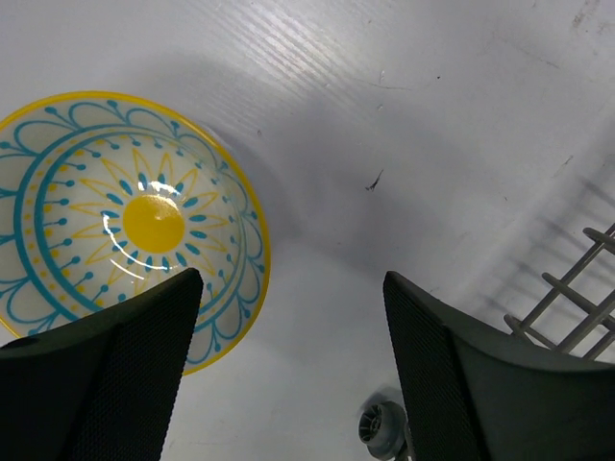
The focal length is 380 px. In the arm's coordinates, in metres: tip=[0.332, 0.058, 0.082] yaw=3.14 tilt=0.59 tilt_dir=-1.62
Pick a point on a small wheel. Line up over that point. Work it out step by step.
Small wheel: at (380, 426)
Going straight down, the gripper lands at: (293, 226)
Gap right in the picture ~ 0.055 m
Gap up in the picture ~ -0.126 m
Picture right, in the arm's axes = (cos(yaw), sin(yaw)) = (cos(3.14), sin(3.14)) = (-1.000, 0.002)
Picture up, in the arm's axes = (-sin(yaw), cos(yaw)) = (-0.002, -1.000)
Move = gap right * picture right + gap up * picture up = 0.055 * (-1.000, 0.002) + (-0.126) * (-0.002, -1.000) = (-0.055, 0.126) m
Target = tip + move = (0.332, 0.058) + (-0.055, 0.126) = (0.277, 0.184) m
Distance to move = sqrt((-0.055)**2 + 0.126**2) = 0.137 m
Lined up before the move (within 0.02 m)? 0.137 >= 0.02, so no
